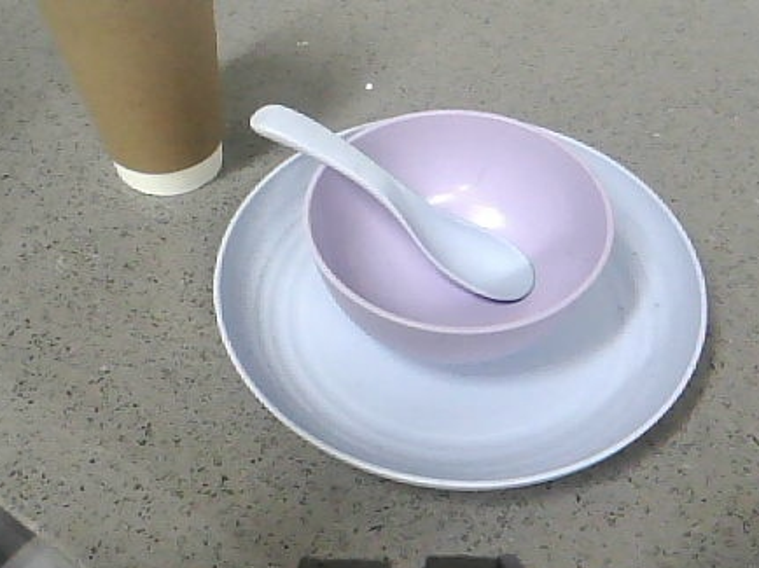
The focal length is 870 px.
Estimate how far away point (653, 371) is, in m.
0.387
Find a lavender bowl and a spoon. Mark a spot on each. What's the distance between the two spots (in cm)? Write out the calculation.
Lavender bowl: pixel (487, 166), depth ≈ 42.5 cm
Spoon: pixel (474, 257), depth ≈ 42.0 cm
Offset in the image plane ≈ 4.6 cm
Depth offset = 42.5 - 42.0 = 0.5 cm
Distance = √(offset in the image plane² + depth offset²) = √(4.6² + 0.5²) = 4.6 cm
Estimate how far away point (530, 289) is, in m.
0.414
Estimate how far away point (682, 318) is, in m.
0.400
